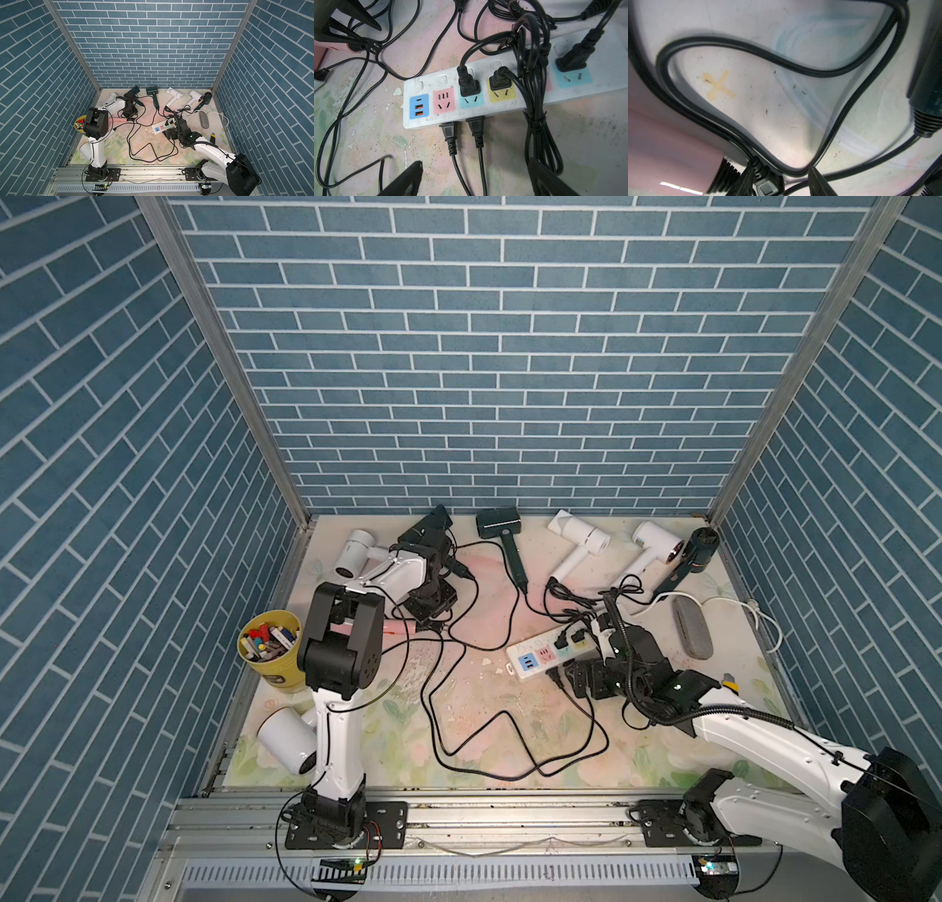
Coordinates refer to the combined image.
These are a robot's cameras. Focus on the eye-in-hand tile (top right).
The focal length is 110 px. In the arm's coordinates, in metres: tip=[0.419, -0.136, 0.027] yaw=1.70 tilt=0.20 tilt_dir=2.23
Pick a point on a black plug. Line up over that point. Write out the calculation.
Black plug: at (763, 183)
Going straight down, the gripper lands at: (779, 155)
Error right in the image ≈ -0.016 m
Error up in the image ≈ -0.013 m
Image right, in the arm's axes = (cos(yaw), sin(yaw)) = (cos(1.70), sin(1.70)) = (-0.129, 0.992)
Image up, in the arm's axes = (-sin(yaw), cos(yaw)) = (-0.992, -0.129)
Move = error right * image right + error up * image up = -0.016 * (-0.129, 0.992) + (-0.013) * (-0.992, -0.129) = (0.015, -0.014) m
New position = tip + move = (0.419, -0.136) + (0.015, -0.014) = (0.434, -0.150) m
Length of the move = sqrt(0.015^2 + (-0.014)^2) = 0.021 m
Lined up already (within 0.02 m)? 0.021 >= 0.02, so no
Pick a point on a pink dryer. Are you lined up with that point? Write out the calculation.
Pink dryer: at (662, 153)
Going straight down, the gripper lands at: (779, 155)
Error right in the image ≈ -0.074 m
Error up in the image ≈ 0.033 m
Image right, in the arm's axes = (cos(yaw), sin(yaw)) = (cos(1.70), sin(1.70)) = (-0.129, 0.992)
Image up, in the arm's axes = (-sin(yaw), cos(yaw)) = (-0.992, -0.129)
Move = error right * image right + error up * image up = -0.074 * (-0.129, 0.992) + 0.033 * (-0.992, -0.129) = (-0.023, -0.078) m
New position = tip + move = (0.419, -0.136) + (-0.023, -0.078) = (0.396, -0.214) m
Length of the move = sqrt((-0.023)^2 + (-0.078)^2) = 0.081 m
Lined up (within 0.02 m)? 0.081 >= 0.02, so no
